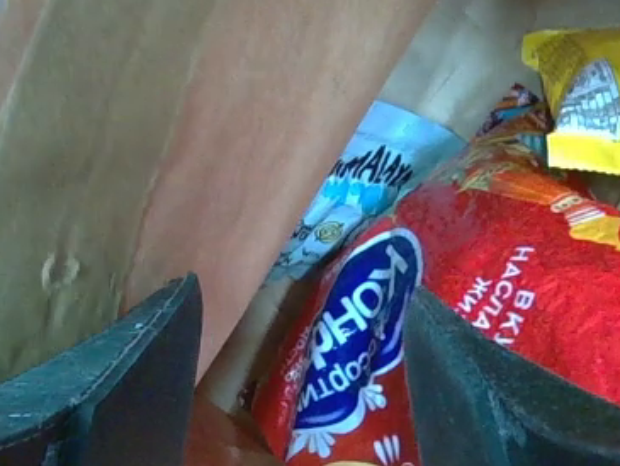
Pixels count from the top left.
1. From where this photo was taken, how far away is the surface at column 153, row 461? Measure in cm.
10.8 centimeters.
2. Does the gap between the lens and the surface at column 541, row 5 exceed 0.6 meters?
Nope.
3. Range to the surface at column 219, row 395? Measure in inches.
14.2 inches.
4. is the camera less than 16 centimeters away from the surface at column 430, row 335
Yep.
